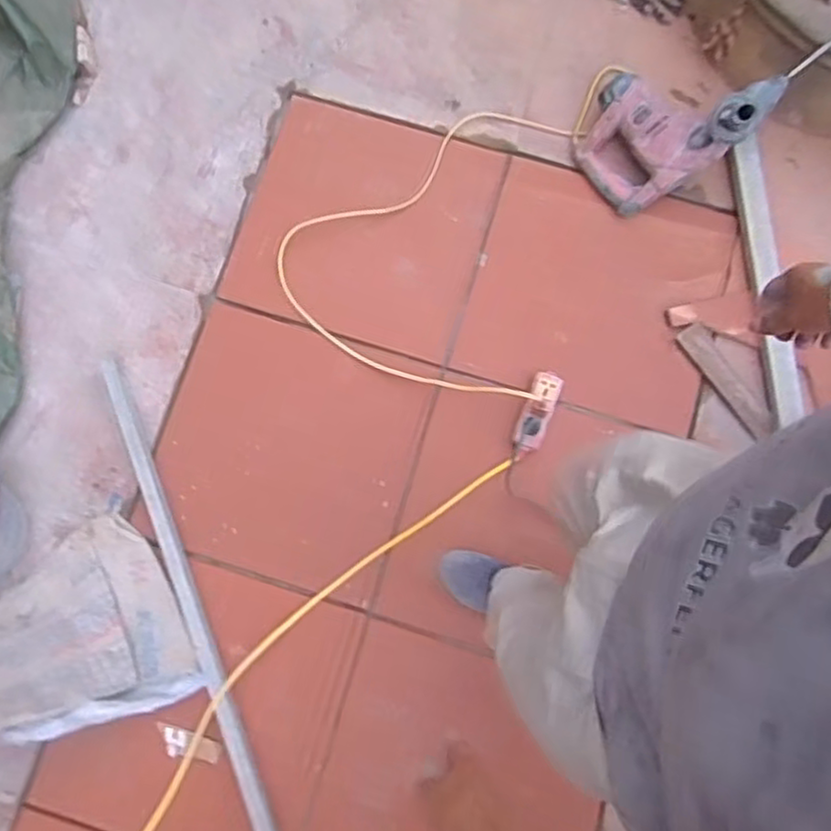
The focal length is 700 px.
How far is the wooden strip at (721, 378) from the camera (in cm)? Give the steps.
Edge pixels: (684, 326), (771, 433)
True size ~ 28.7 cm
Size in the image = sqrt((771 - 684)**2 + (433 - 326)**2) = 138 px
Distance from the camera = focal length * true size / size in the image = 700 * 28.7 / 138 = 145.6 cm
